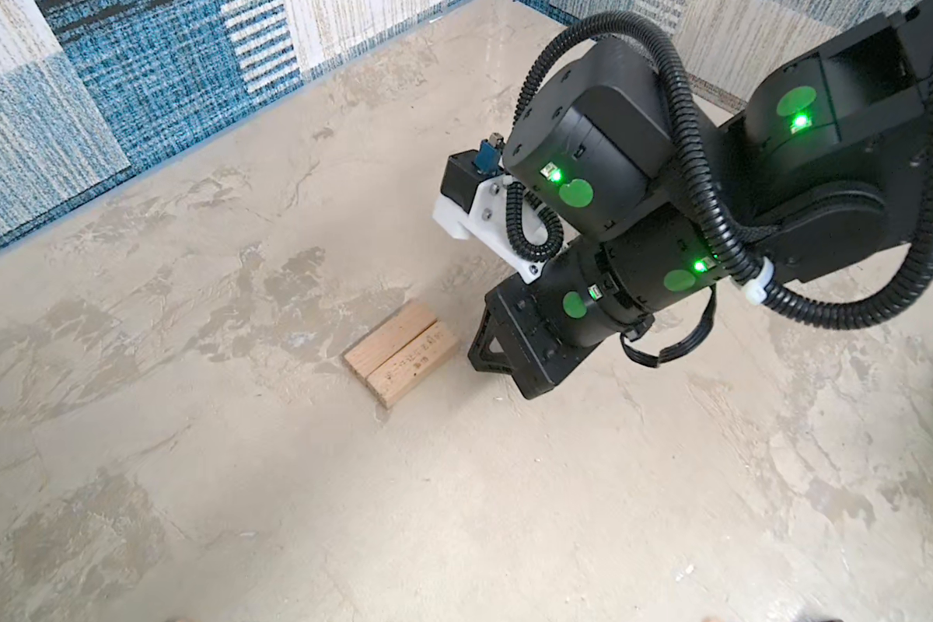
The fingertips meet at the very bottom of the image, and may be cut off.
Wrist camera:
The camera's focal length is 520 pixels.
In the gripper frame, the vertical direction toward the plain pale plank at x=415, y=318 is down.
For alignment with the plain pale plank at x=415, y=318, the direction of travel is left.
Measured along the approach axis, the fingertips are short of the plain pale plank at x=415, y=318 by 31.3 centimeters.
